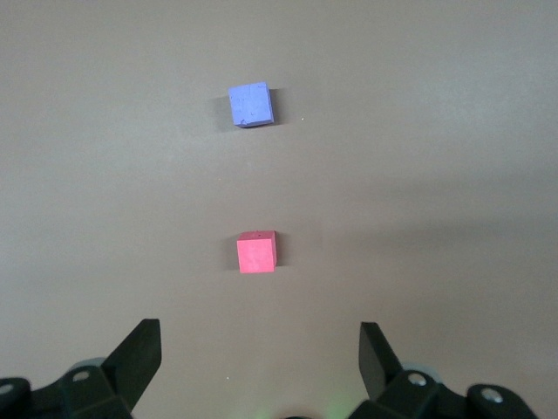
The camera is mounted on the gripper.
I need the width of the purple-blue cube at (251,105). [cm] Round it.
7

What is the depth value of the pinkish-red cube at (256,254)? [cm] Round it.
57

